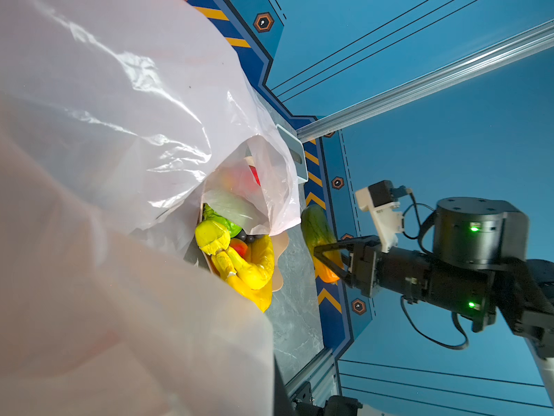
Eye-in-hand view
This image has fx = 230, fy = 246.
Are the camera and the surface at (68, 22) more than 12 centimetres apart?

No

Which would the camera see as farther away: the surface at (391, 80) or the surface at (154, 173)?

The surface at (391, 80)

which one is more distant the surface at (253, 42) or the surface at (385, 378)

The surface at (385, 378)

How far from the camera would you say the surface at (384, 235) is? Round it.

Roughly 34 centimetres

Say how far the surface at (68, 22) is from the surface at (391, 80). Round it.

Roughly 87 centimetres

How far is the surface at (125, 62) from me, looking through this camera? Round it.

Roughly 9 centimetres

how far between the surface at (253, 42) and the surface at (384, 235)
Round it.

Roughly 51 centimetres

